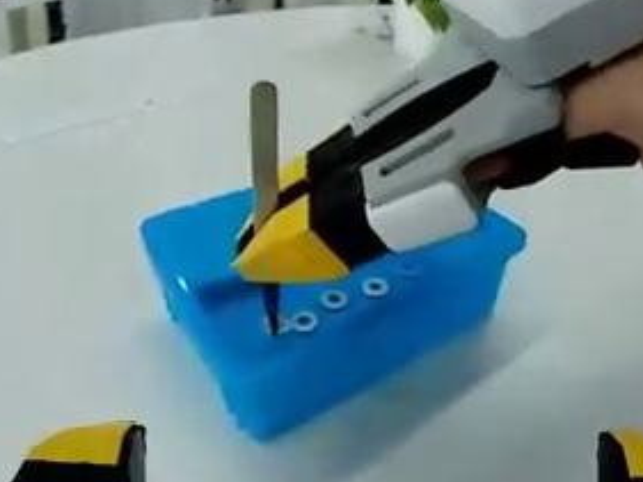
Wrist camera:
Seen from the camera, which is farther off, the thin metal tweezers located at (264, 142) or the blue container located at (353, 357)?
The blue container
What's the range from the camera to the spot at pixel (273, 245)? No need to be exact. Spell it out.
Seven inches
Is the spot at pixel (163, 110) set back farther from the camera than the spot at pixel (14, 414)? (Y/N)
Y
